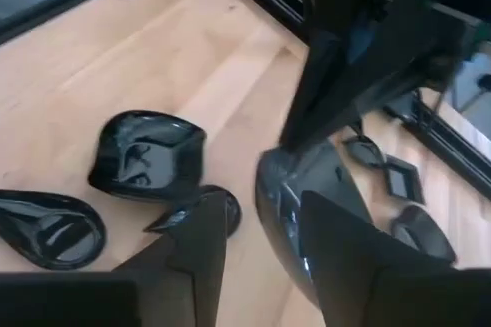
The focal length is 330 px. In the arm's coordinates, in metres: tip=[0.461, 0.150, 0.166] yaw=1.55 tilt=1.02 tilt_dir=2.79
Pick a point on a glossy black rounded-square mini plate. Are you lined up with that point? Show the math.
Glossy black rounded-square mini plate: at (149, 161)
Spot straight below the gripper: (142, 288)
Offset right in the picture: about -0.015 m (measured parallel to the ground, though from here the point appears right of the landing spot)
Offset up in the picture: about 0.092 m
Picture right, in the arm's axes = (cos(yaw), sin(yaw)) = (cos(1.55), sin(1.55)) = (0.021, 1.000)
Picture up, in the arm's axes = (-sin(yaw), cos(yaw)) = (-1.000, 0.021)
Move = offset right * picture right + offset up * picture up = -0.015 * (0.021, 1.000) + 0.092 * (-1.000, 0.021) = (-0.092, -0.013) m
Goal = tip + move = (0.461, 0.150) + (-0.092, -0.013) = (0.369, 0.137) m
Length of the move = sqrt((-0.092)^2 + (-0.013)^2) = 0.093 m
Lined up (within 0.02 m)? 0.093 >= 0.02, so no
